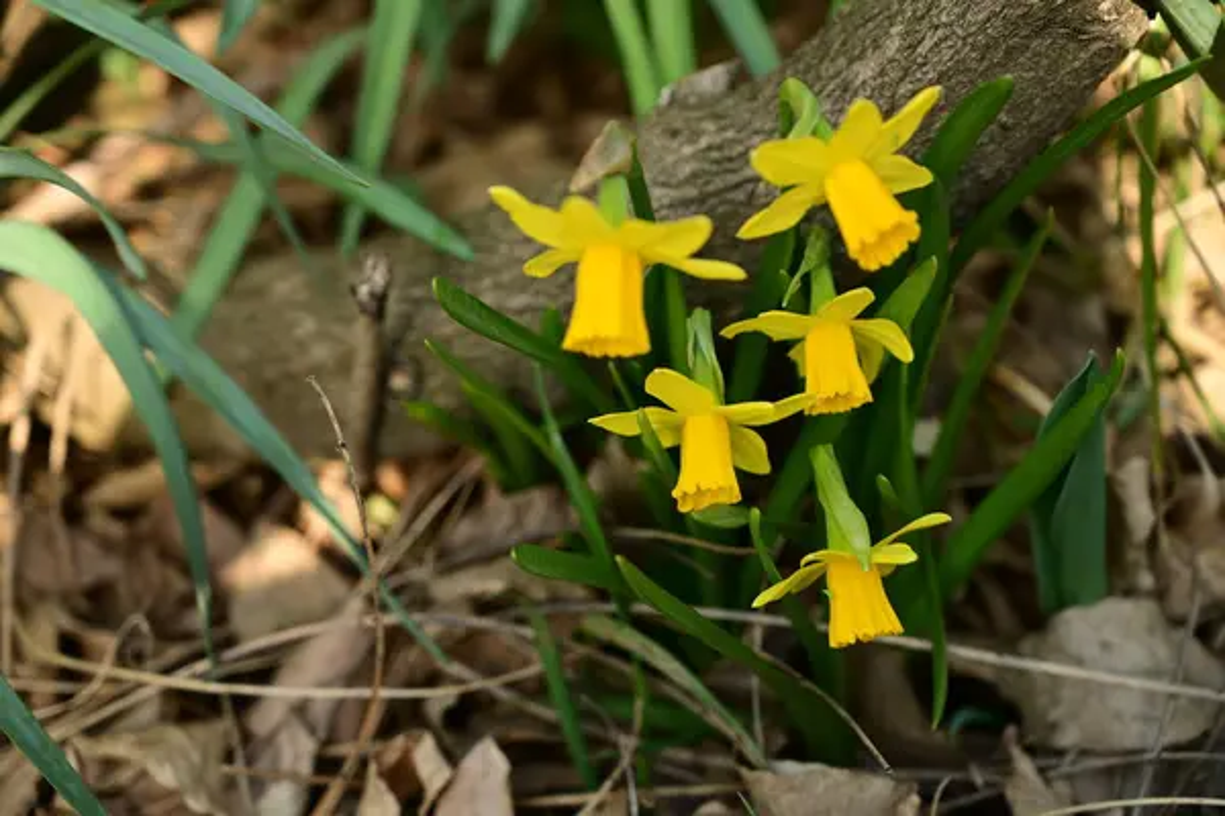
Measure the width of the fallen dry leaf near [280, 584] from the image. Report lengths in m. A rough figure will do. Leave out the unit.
0.03
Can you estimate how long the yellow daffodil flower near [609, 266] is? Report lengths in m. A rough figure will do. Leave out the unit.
0.06
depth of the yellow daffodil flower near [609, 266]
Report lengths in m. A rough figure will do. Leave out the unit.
0.42
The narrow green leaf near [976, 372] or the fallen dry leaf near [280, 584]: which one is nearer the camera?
narrow green leaf
